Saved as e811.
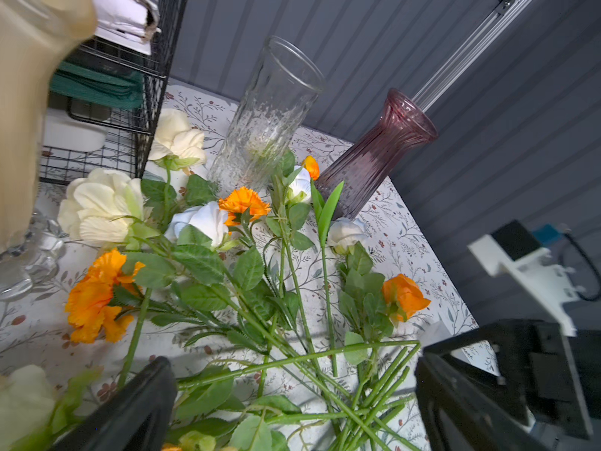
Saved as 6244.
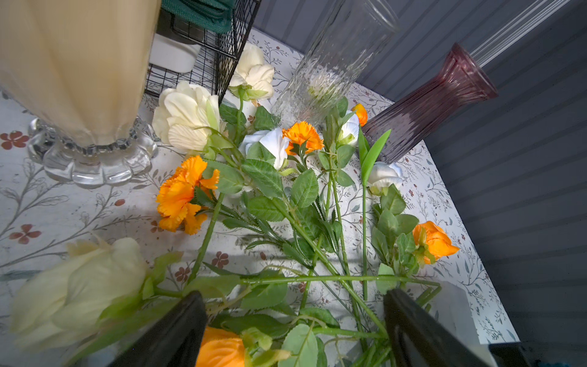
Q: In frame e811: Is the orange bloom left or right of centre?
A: Right
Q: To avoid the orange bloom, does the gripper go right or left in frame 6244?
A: Right
